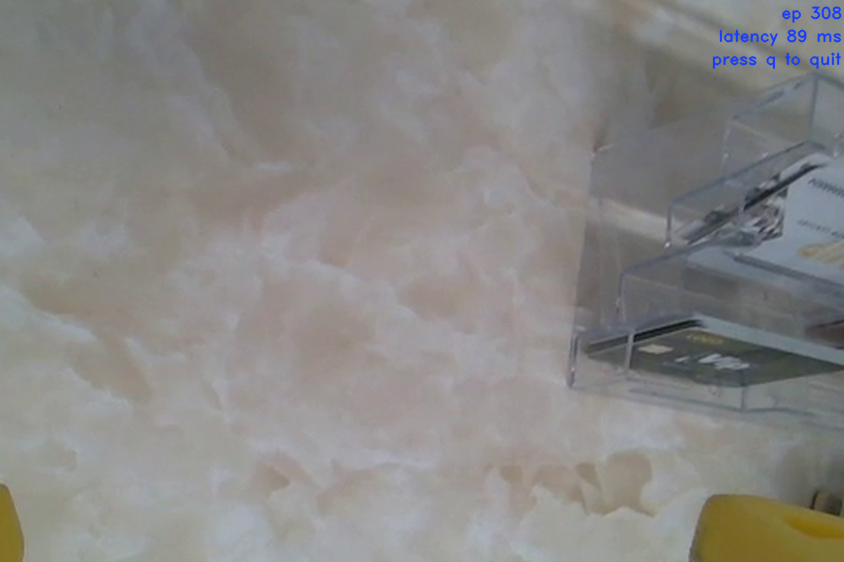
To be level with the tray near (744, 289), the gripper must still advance 168 mm.
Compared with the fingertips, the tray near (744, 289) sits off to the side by 152 mm right.
